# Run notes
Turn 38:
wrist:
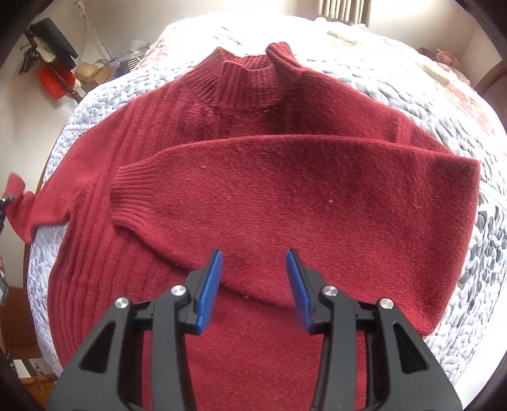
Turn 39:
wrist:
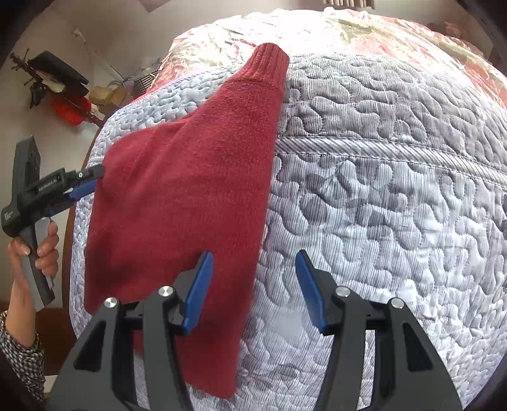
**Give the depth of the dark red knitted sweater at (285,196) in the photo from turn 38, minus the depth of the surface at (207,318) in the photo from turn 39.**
1.6 in.

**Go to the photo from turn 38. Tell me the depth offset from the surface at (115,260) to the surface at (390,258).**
Approximately -1.6 in.

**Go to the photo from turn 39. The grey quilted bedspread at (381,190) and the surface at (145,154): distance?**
Approximately 8.4 in.

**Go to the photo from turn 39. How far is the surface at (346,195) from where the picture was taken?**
Approximately 5.7 in.

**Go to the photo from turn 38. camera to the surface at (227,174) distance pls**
Approximately 6.7 in.

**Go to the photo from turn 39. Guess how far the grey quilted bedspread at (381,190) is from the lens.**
Approximately 5.2 in.

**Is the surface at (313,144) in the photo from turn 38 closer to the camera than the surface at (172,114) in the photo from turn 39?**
Yes.

